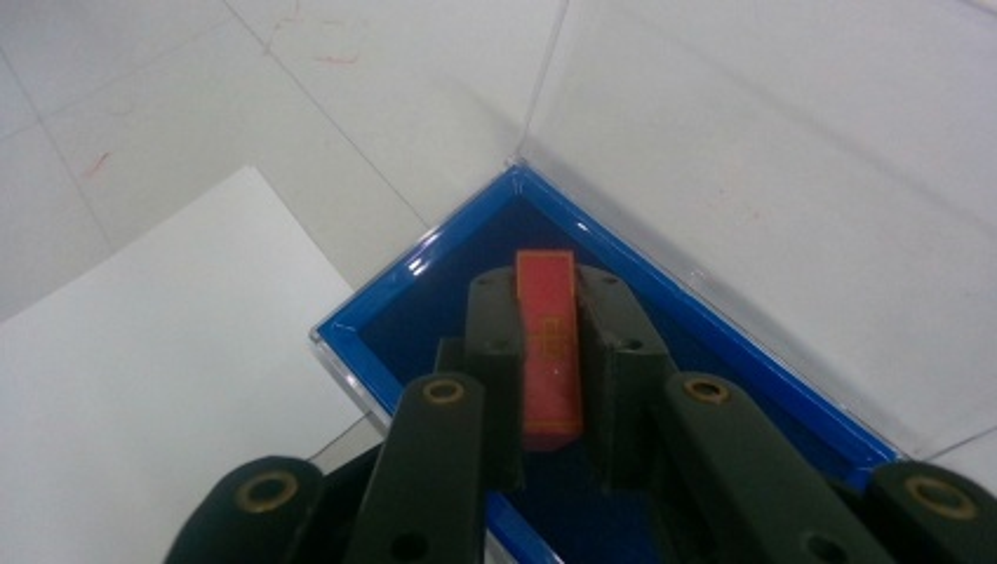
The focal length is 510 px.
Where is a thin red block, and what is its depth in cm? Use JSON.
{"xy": [546, 337], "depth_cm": 9.2}
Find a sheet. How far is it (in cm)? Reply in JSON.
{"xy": [151, 377], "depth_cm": 16.0}
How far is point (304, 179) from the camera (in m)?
0.19
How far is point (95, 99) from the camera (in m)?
0.21
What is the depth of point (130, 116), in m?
0.21
